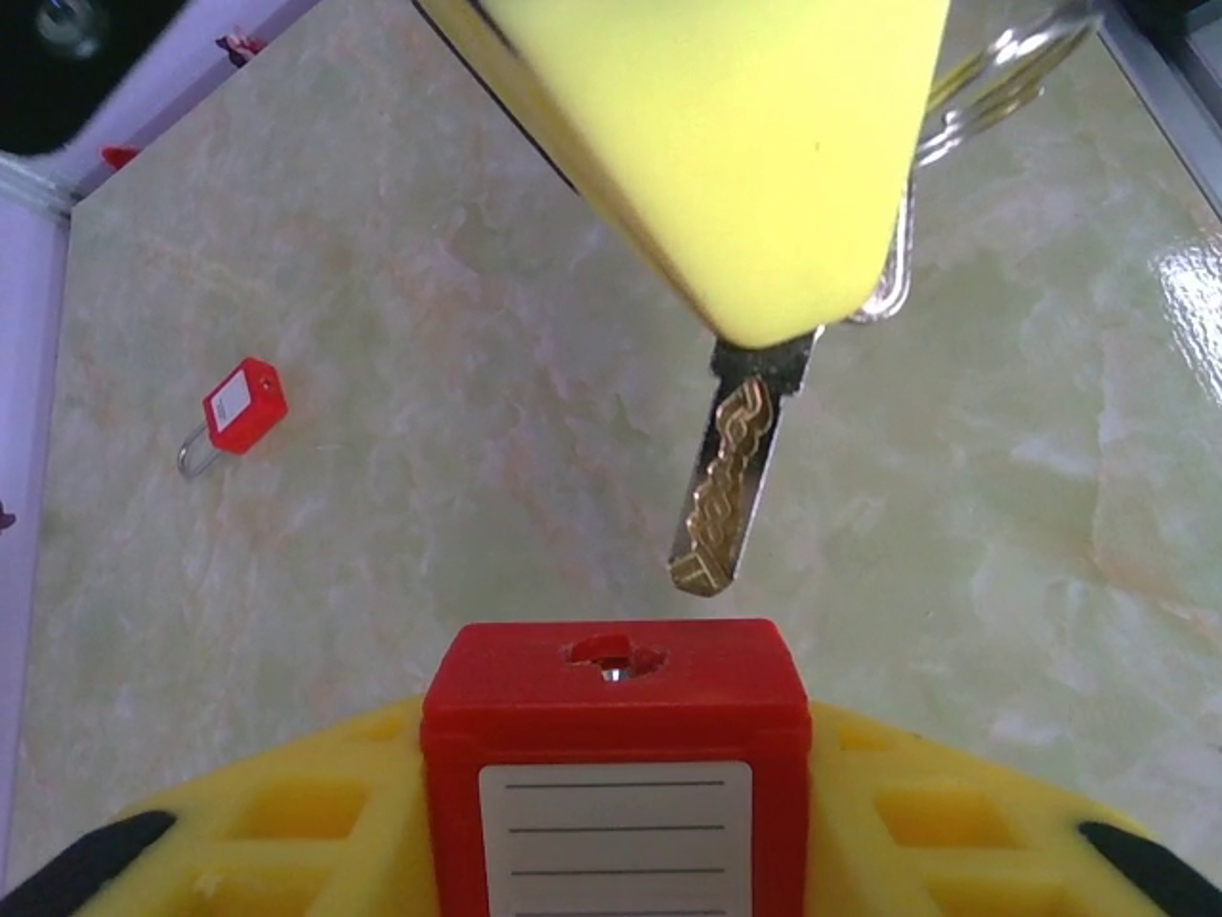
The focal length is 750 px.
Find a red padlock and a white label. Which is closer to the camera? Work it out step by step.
Red padlock: at (249, 402), depth ≈ 43.7 cm
White label: at (583, 839), depth ≈ 7.3 cm
Compare the depths: 7.3 < 43.7
Closer: white label
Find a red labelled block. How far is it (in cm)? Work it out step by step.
Position in the image: (617, 765)
Edge pixels: (426, 767), (806, 767)
Span in pixels = 806 - 426 = 380 px
True span ≈ 3.7 cm
Depth = focal length · true span / span in pixels = 750 · 3.7 / 380 = 7.3 cm
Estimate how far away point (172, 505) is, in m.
0.483
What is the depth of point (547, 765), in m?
0.072
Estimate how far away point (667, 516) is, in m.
0.308
